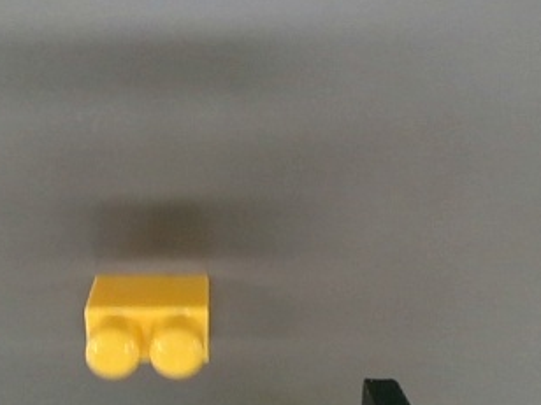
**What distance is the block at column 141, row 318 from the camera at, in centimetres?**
34.3 centimeters

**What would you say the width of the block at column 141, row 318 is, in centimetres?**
6.1 centimeters

